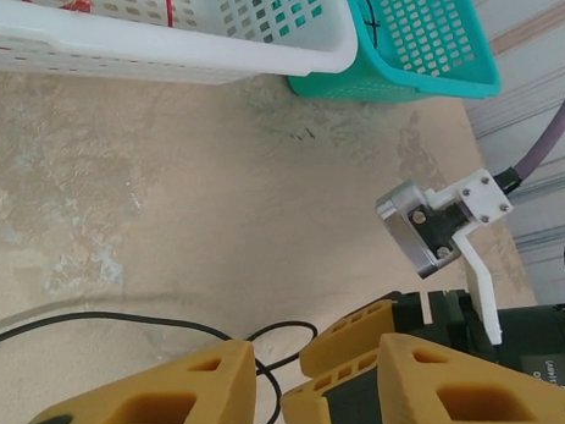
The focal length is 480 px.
1. Tell me if point (560, 237) is nearer to the camera than 40 centimetres.
No
2. What's the z-distance of point (541, 269) from the camera (centimetres)?
Roughly 71.1 centimetres from the viewpoint.
3. Give me the range from the camera to point (489, 400). (in centimetres)
Maybe 7.0 centimetres.
4. Depth to point (450, 51), please. (in centimetres)
Estimated at 51.8 centimetres.
5. Which has more distance from the camera: point (160, 313) or point (485, 50)?
It's point (485, 50).
